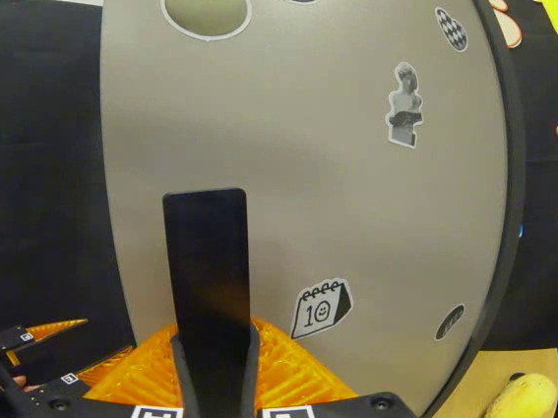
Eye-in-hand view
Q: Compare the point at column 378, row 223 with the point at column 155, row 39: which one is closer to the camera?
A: The point at column 155, row 39.
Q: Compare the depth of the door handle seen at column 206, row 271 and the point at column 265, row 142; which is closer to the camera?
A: The door handle seen at column 206, row 271.
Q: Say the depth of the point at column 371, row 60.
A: 17.7 cm.
